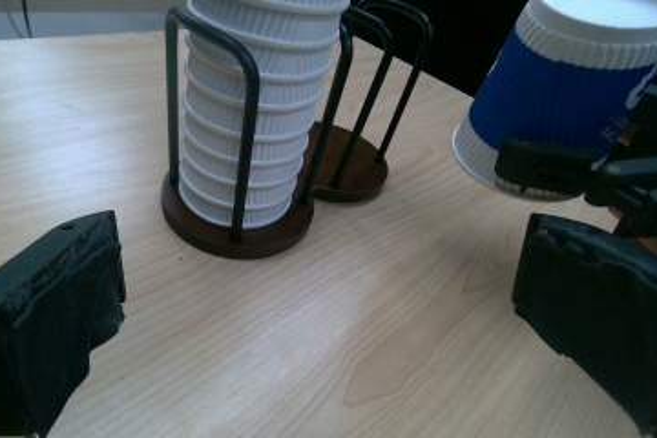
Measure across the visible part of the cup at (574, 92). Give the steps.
Physical size ≈ 6.3 cm
Edge pixels: (500, 51), (621, 119)
Size in the image = √((621 − 500)² + (119 − 51)²) = 139 px
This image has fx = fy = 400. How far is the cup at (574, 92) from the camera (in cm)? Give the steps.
Depth = focal length × physical size ÷ size in the image = 400 × 6.3 ÷ 139 = 18.1 cm
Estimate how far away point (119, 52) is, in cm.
44.1
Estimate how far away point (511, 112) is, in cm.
19.9
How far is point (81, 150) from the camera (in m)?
0.298
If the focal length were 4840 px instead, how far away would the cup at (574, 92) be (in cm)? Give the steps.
Depth = focal length × physical size ÷ size in the image = 4840 × 6.3 ÷ 139 = 219.4 cm
